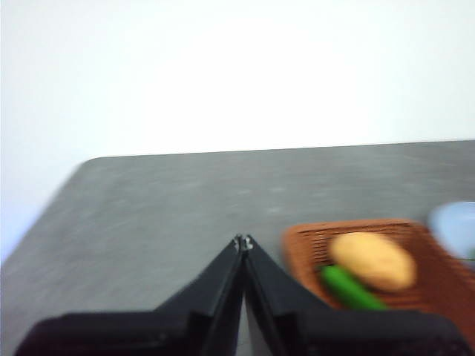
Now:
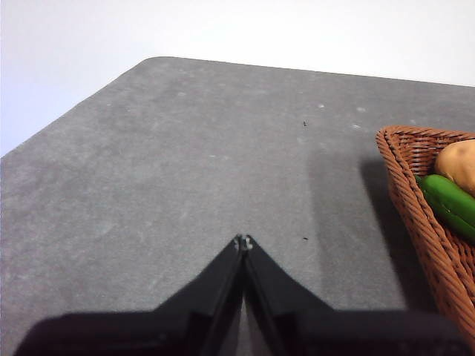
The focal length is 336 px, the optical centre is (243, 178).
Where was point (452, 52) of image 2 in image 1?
[343, 120]
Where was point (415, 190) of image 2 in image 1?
hidden
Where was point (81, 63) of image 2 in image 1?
[12, 178]
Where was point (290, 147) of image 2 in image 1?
[220, 247]
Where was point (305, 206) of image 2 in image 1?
hidden
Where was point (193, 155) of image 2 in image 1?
[134, 278]
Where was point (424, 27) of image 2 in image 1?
[316, 105]
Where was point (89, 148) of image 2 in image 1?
[35, 293]
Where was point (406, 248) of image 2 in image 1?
hidden
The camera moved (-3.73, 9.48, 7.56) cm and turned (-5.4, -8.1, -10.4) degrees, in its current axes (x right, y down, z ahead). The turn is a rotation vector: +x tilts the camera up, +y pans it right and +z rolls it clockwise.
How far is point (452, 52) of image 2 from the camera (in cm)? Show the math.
Match in image 1: (343, 120)
Lens distortion: small
Corrected for the turn = (343, 120) rotated by (5.4, 8.1, 10.4) degrees = (412, 108)
Disparity in y = 108 - 52 = 56 px
Pixels from centre = 108 - 178 = -70 px
Depth = (focal length * move down - pixels from centre * move ahead) / disparity = (336 * 9.48 - (-70) * 7.56) / 56 = (3185.28 - (-529.2)) / 56 = 3714.48 / 56 = 66.3 cm
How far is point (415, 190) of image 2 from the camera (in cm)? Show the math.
Match in image 1: hidden, so can't triangulate
Depth by eye ~ 26.7 cm
